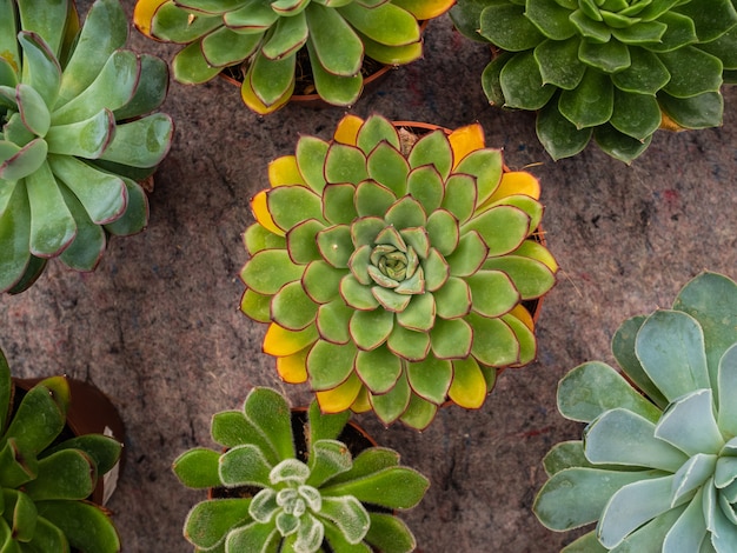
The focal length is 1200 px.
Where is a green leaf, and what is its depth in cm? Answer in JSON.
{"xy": [581, 495], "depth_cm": 47.6}
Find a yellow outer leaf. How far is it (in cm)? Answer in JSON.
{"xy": [287, 340], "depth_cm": 47.3}
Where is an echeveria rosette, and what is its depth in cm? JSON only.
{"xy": [397, 268], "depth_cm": 46.0}
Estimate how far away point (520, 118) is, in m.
0.58
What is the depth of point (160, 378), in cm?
59.0
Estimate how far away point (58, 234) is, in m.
0.48
